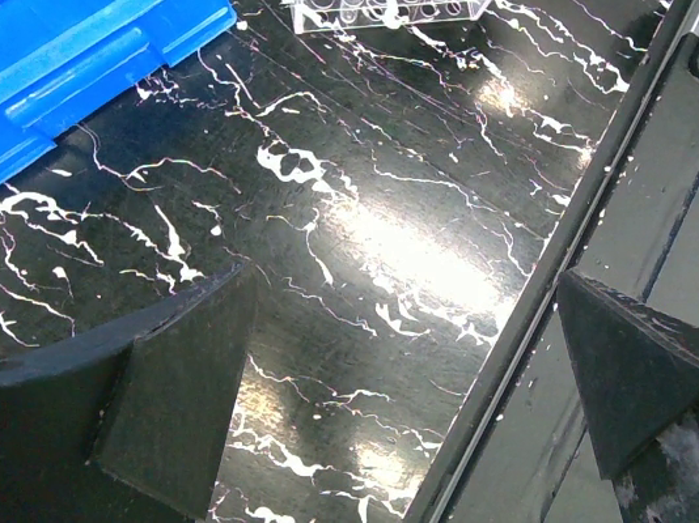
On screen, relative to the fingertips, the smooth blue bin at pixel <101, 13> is higher.
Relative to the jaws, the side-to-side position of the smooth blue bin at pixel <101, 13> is 14.8cm to the left.
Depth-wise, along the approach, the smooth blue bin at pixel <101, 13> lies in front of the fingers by 14.3cm.
